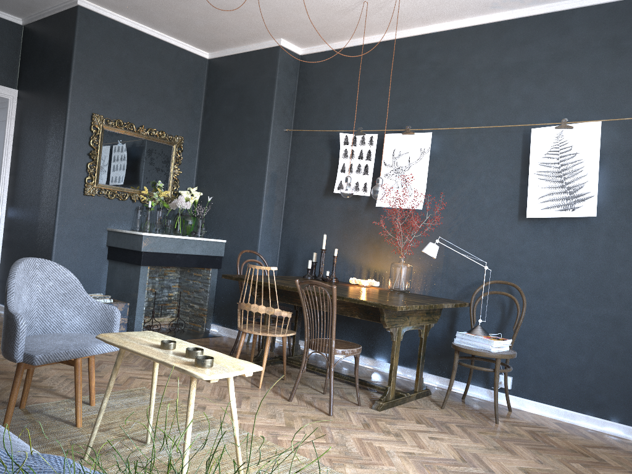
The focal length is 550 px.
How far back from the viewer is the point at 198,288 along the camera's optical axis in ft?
19.0

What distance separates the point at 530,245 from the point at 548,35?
1.57 metres

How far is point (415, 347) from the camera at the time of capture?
15.1ft

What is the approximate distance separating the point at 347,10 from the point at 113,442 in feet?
12.1

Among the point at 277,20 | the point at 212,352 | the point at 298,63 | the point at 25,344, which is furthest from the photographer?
the point at 298,63

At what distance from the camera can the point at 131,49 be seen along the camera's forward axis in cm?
536

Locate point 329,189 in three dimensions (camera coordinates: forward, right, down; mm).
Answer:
(5290, 128, -547)

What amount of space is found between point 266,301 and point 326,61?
252cm

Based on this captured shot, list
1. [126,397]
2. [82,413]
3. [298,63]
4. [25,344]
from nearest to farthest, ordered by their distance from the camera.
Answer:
[25,344], [82,413], [126,397], [298,63]

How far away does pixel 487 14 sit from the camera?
14.2 ft

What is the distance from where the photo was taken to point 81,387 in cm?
277

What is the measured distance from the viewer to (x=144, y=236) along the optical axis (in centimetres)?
498

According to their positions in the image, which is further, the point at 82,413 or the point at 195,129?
the point at 195,129

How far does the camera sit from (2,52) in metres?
5.51

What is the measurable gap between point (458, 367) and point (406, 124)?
2102 mm

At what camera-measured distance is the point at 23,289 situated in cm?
283

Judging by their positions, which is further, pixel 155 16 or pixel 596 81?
pixel 155 16

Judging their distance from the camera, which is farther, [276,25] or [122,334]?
[276,25]

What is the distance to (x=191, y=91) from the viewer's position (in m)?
5.96

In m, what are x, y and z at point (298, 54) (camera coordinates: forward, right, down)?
(5.59, -0.18, -1.96)

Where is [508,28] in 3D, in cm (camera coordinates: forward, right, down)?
(428, 150, -170)

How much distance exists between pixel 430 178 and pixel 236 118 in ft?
7.43

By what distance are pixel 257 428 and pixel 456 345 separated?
1.55 metres
